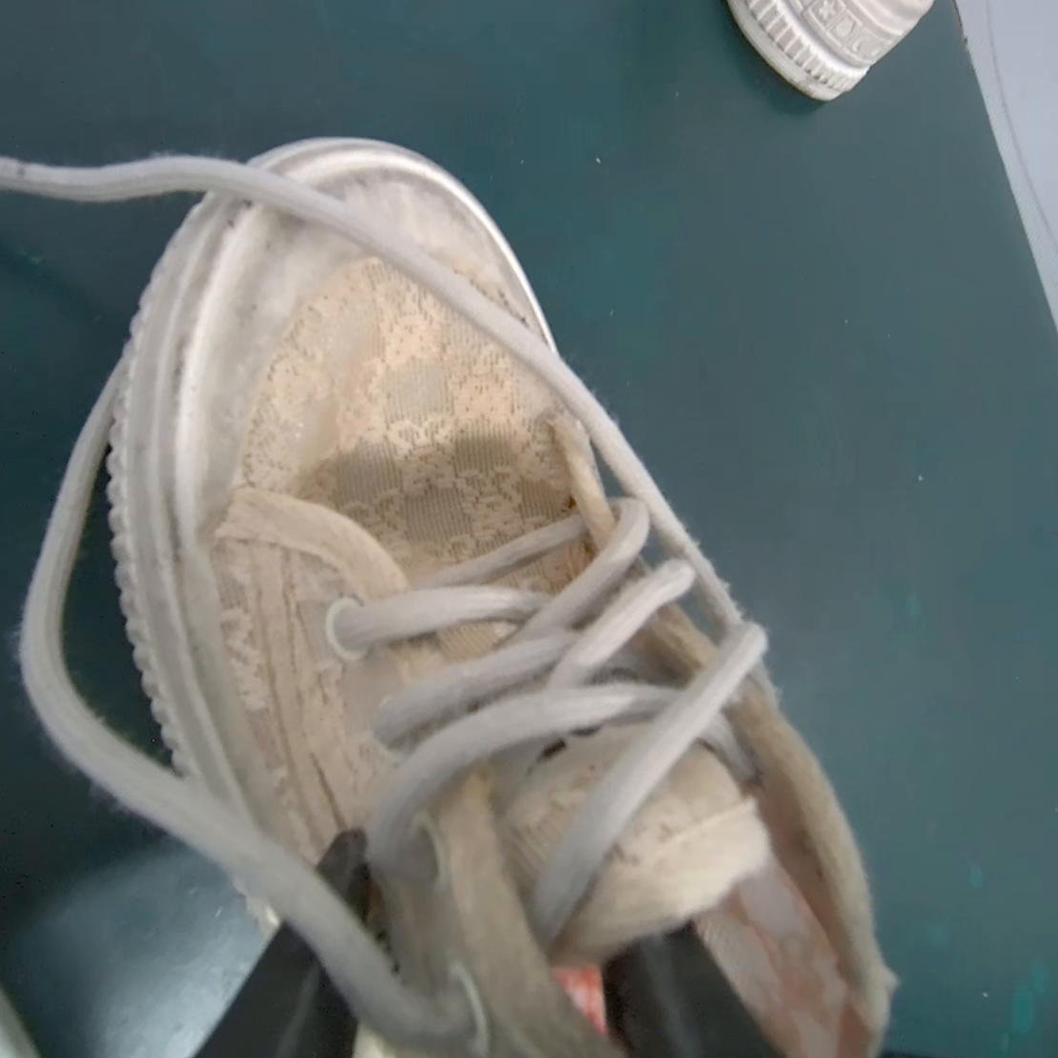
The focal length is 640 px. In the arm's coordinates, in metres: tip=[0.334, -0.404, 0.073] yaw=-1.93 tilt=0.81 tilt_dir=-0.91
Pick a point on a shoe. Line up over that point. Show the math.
Shoe: at (821, 14)
Spot straight below the gripper: (490, 884)
Error right in the picture ≈ 0.153 m
Error up in the picture ≈ 0.247 m
Picture right, in the arm's axes = (cos(yaw), sin(yaw)) = (cos(-1.93), sin(-1.93)) = (-0.352, -0.936)
Picture up, in the arm's axes = (-sin(yaw), cos(yaw)) = (0.936, -0.352)
Move = error right × picture right + error up × picture up = 0.153 × (-0.352, -0.936) + 0.247 × (0.936, -0.352) = (0.177, -0.230) m
Goal = tip + move = (0.334, -0.404) + (0.177, -0.230) = (0.511, -0.634) m
Length of the move = √(0.177² + (-0.230)²) = 0.290 m
Already lined up (within 0.02 m)? 0.290 ≥ 0.02, so no
